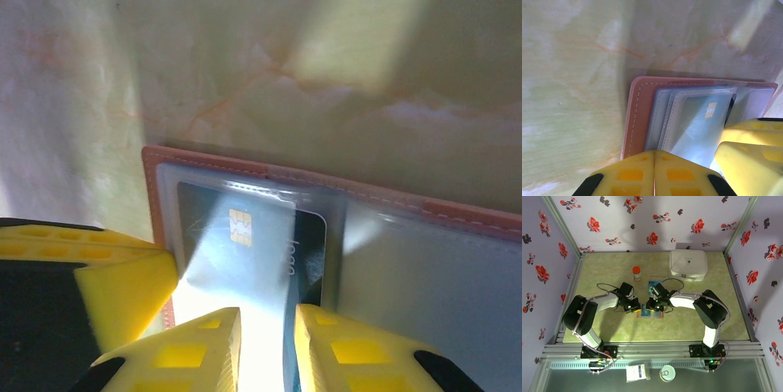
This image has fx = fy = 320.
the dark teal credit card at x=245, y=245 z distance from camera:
11 centimeters
